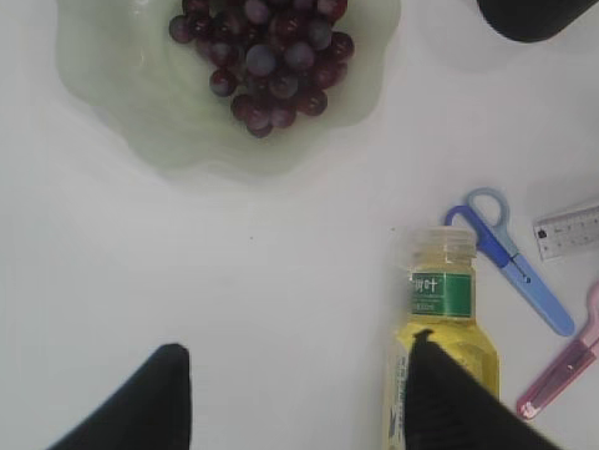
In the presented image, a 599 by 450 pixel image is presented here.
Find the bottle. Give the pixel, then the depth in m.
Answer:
(467, 352), 0.382 m

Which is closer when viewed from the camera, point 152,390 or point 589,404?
point 152,390

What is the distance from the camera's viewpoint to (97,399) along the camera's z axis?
41.2cm

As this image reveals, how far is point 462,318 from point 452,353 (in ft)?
0.080

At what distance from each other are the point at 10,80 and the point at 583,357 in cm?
45.1

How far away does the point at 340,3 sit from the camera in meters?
0.368

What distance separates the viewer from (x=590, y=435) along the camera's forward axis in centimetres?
44.5

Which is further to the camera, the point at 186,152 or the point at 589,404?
the point at 589,404

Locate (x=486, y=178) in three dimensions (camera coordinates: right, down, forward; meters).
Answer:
(0.138, -0.034, 0.458)

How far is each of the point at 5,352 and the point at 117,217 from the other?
115 millimetres

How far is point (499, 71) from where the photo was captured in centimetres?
46.9

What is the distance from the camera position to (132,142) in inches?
15.30

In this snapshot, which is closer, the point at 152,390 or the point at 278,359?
the point at 152,390

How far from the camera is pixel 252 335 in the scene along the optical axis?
42.7 centimetres

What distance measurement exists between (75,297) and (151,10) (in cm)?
20.7

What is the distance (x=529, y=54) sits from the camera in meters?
0.473

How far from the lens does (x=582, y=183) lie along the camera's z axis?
18.34 inches

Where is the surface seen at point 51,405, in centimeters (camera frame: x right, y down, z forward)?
(-16.5, 12.1, 40.9)
